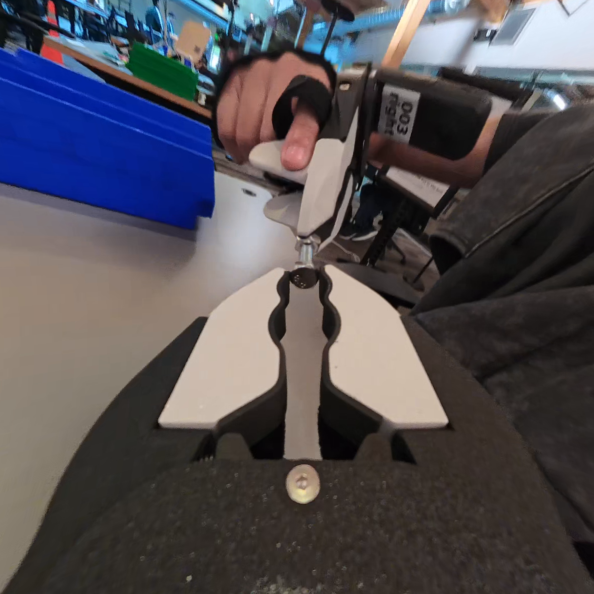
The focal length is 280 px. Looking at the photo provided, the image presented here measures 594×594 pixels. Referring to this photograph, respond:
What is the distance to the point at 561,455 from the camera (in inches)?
8.14

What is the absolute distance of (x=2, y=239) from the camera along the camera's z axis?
0.246 metres

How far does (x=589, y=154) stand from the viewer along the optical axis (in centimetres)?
24.4

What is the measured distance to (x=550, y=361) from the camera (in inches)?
9.58

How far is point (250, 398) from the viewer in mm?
69

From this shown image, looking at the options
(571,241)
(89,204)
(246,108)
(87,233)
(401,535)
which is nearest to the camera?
(401,535)

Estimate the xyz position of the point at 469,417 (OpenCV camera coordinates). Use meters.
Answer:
(0.040, 0.028, 0.063)

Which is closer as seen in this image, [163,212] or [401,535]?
[401,535]

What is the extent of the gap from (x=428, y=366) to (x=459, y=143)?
0.201 meters

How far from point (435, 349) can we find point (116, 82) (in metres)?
1.883

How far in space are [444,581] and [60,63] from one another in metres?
3.088

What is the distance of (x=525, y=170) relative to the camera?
0.276 meters

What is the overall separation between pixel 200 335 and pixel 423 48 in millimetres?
6355

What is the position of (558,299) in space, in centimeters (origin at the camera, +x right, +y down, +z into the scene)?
(23.1, 0.2, 23.6)

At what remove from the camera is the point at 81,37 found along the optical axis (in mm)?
4205

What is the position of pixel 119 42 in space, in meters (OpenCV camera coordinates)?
(-1.186, -1.707, 1.869)

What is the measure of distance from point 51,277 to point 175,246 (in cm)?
12.6

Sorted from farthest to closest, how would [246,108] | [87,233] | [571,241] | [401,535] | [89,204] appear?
[89,204]
[87,233]
[571,241]
[246,108]
[401,535]

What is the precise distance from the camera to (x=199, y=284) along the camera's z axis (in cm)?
30.1

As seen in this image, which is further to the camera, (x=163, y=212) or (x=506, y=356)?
(x=163, y=212)

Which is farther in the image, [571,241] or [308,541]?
[571,241]

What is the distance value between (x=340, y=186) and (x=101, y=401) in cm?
19.4

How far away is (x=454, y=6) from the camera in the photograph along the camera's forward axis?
312.6cm
